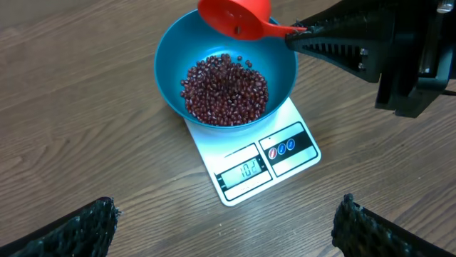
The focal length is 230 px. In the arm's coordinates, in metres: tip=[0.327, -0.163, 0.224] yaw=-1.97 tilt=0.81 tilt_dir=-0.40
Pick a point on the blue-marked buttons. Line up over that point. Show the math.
Blue-marked buttons: pixel (290, 144)
Spot straight below the gripper: (227, 214)
Gap right in the picture ≈ 0.087 m
Gap up in the picture ≈ 0.091 m
Picture right, in the arm's axes = (cos(yaw), sin(yaw)) = (cos(-1.97), sin(-1.97)) = (-0.389, -0.921)
Picture up, in the arm's axes = (-sin(yaw), cos(yaw)) = (0.921, -0.389)
Move = gap right · picture right + gap up · picture up = 0.087 · (-0.389, -0.921) + 0.091 · (0.921, -0.389) = (0.050, -0.116) m
New position = tip + move = (0.327, -0.163) + (0.050, -0.116) = (0.377, -0.279) m
Length of the move = √(0.050² + (-0.116)²) = 0.126 m
Lined up before moving (within 0.02 m)? 0.126 ≥ 0.02, so no
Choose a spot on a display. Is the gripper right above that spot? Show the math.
Display: pixel (247, 170)
Spot straight below the gripper: (227, 214)
Gap right in the picture ≈ 0.027 m
Gap up in the picture ≈ 0.056 m
Picture right, in the arm's axes = (cos(yaw), sin(yaw)) = (cos(-1.97), sin(-1.97)) = (-0.389, -0.921)
Picture up, in the arm's axes = (-sin(yaw), cos(yaw)) = (0.921, -0.389)
Move = gap right · picture right + gap up · picture up = 0.027 · (-0.389, -0.921) + 0.056 · (0.921, -0.389) = (0.041, -0.047) m
New position = tip + move = (0.327, -0.163) + (0.041, -0.047) = (0.368, -0.210) m
Length of the move = √(0.041² + (-0.047)²) = 0.062 m
Lined up (within 0.02 m)? 0.062 ≥ 0.02, so no
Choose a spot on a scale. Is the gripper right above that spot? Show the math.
Scale: pixel (263, 160)
Spot straight below the gripper: (227, 214)
Gap right in the picture ≈ 0.049 m
Gap up in the picture ≈ 0.069 m
Picture right, in the arm's axes = (cos(yaw), sin(yaw)) = (cos(-1.97), sin(-1.97)) = (-0.389, -0.921)
Picture up, in the arm's axes = (-sin(yaw), cos(yaw)) = (0.921, -0.389)
Move = gap right · picture right + gap up · picture up = 0.049 · (-0.389, -0.921) + 0.069 · (0.921, -0.389) = (0.044, -0.072) m
New position = tip + move = (0.327, -0.163) + (0.044, -0.072) = (0.371, -0.235) m
Length of the move = √(0.044² + (-0.072)²) = 0.084 m
Lined up (within 0.02 m)? 0.084 ≥ 0.02, so no
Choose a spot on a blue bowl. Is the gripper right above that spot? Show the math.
Blue bowl: pixel (281, 71)
Spot straight below the gripper: (227, 214)
Gap right in the picture ≈ 0.070 m
Gap up in the picture ≈ 0.175 m
Picture right, in the arm's axes = (cos(yaw), sin(yaw)) = (cos(-1.97), sin(-1.97)) = (-0.389, -0.921)
Picture up, in the arm's axes = (-sin(yaw), cos(yaw)) = (0.921, -0.389)
Move = gap right · picture right + gap up · picture up = 0.070 · (-0.389, -0.921) + 0.175 · (0.921, -0.389) = (0.134, -0.133) m
New position = tip + move = (0.327, -0.163) + (0.134, -0.133) = (0.461, -0.296) m
Length of the move = √(0.134² + (-0.133)²) = 0.189 m
Lined up (within 0.02 m)? 0.189 ≥ 0.02, so no
